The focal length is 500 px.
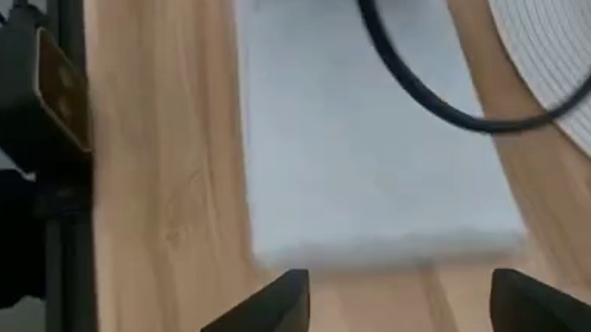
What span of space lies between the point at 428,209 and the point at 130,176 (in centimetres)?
13.8

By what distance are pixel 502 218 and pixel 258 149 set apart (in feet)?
0.391

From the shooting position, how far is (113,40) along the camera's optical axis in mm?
287

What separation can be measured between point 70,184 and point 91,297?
5.4cm

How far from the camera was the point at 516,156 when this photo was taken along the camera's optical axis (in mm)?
238

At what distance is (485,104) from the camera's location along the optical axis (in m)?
0.256

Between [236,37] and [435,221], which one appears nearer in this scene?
[435,221]

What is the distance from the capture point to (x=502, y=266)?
0.208 m

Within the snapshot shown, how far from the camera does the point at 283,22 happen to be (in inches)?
11.45

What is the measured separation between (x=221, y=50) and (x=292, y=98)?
5.1cm

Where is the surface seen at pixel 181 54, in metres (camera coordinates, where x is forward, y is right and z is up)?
(0.280, -0.060, 0.059)

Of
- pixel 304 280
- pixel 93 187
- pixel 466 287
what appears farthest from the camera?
pixel 93 187

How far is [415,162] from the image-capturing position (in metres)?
0.238

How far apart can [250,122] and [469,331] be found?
0.141 meters

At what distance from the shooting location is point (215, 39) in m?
0.285

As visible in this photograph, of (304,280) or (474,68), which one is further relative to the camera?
(474,68)

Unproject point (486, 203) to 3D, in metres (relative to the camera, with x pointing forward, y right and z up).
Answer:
(0.225, 0.089, -0.017)

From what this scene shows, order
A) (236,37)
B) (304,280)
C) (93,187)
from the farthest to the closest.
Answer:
1. (236,37)
2. (93,187)
3. (304,280)

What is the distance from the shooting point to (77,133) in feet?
0.761

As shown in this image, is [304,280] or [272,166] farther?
[272,166]

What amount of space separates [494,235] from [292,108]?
11.6 centimetres

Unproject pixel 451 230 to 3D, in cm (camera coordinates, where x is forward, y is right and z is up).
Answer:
(21.8, 7.0, -2.9)

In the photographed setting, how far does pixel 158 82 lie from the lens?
0.887ft
